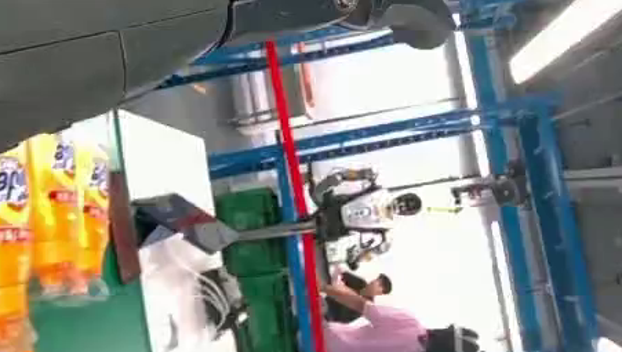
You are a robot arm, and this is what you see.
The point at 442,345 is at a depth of 2.47 m.
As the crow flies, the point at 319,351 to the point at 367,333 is 0.38 m.
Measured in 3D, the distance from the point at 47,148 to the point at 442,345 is 2.19 m.
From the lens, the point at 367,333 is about 2.47 m away.
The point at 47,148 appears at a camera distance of 0.55 m.
